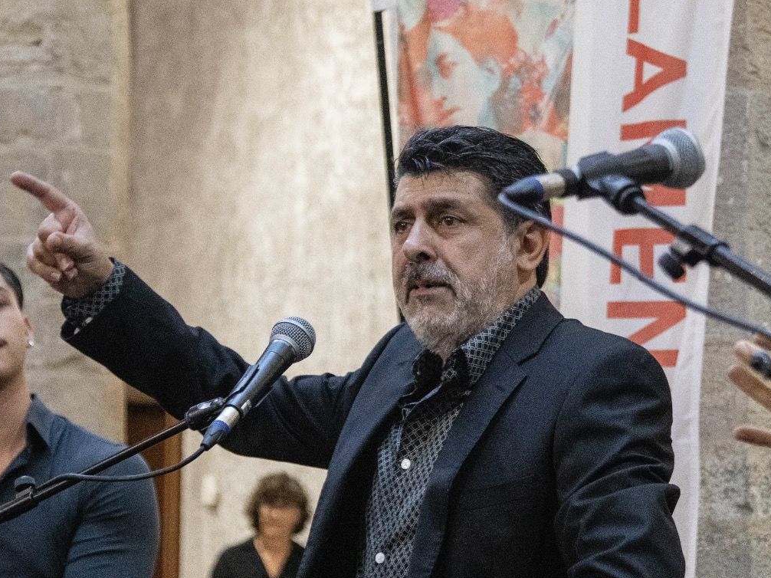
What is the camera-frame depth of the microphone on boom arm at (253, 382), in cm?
259.8
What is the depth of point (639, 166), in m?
2.002
